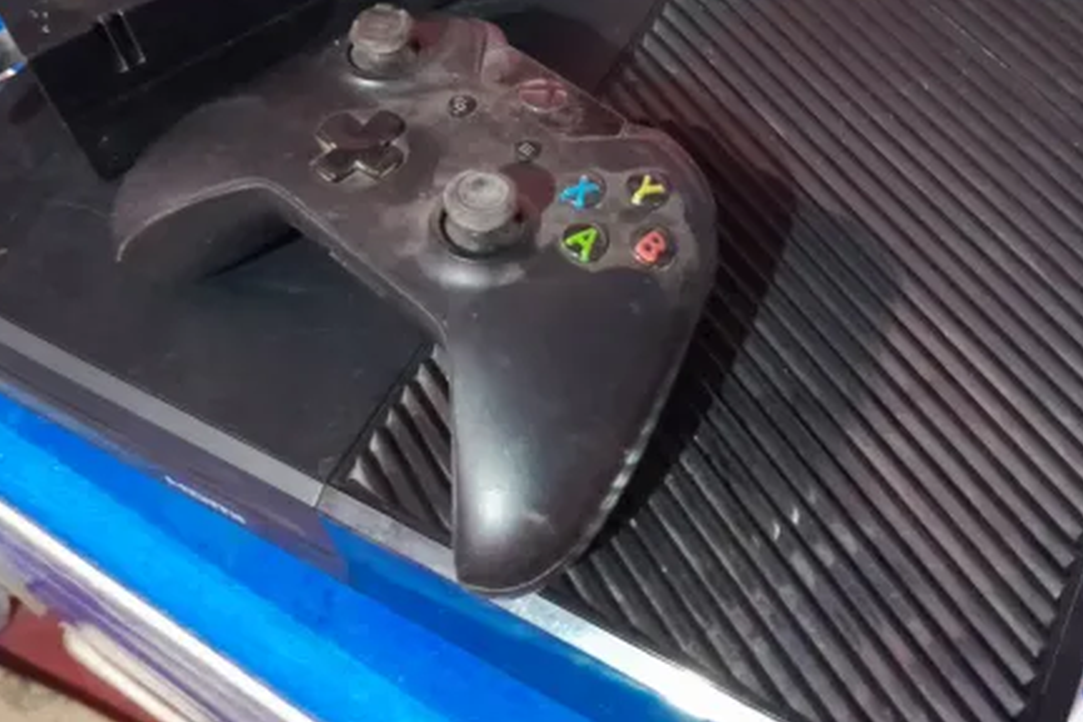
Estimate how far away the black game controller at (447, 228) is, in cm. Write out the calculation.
Endpoints: (165, 132), (596, 536)
Real size ≈ 14.3 cm
Size in pixels = √((596 − 165)² + (536 − 132)²) = 591 px
Focal length ≈ 1210 px
Depth = focal length × real size ÷ size in pixels = 1210 × 14.3 ÷ 591 = 29.3 cm
